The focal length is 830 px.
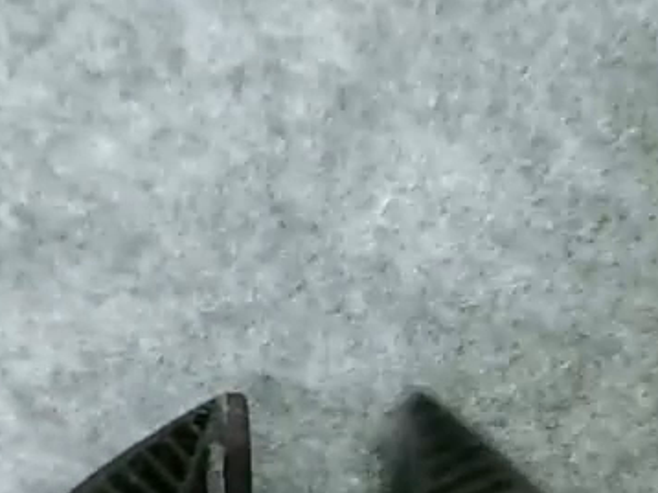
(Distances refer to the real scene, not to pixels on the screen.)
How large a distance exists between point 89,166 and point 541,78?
0.07 m

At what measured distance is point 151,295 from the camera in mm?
119

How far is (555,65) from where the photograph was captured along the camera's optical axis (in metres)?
0.13

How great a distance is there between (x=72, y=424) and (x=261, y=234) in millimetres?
39

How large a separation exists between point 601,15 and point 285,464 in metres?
0.08

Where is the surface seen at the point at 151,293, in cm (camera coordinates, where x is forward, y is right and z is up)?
(11.9, -2.6, -0.7)

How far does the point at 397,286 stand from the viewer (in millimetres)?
127

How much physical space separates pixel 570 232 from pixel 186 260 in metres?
0.06

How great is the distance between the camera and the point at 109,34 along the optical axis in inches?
4.50

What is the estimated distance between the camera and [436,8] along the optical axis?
0.401 feet

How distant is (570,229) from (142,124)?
66 millimetres

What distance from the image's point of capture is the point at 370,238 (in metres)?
0.12

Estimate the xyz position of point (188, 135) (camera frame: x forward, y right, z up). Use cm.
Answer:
(11.8, -2.0, 1.6)

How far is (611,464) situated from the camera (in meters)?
0.14

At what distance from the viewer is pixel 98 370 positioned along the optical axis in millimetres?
119

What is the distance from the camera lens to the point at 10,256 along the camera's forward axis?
115mm

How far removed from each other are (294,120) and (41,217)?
38 millimetres

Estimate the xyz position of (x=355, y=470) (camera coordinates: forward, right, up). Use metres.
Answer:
(0.129, 0.004, -0.035)
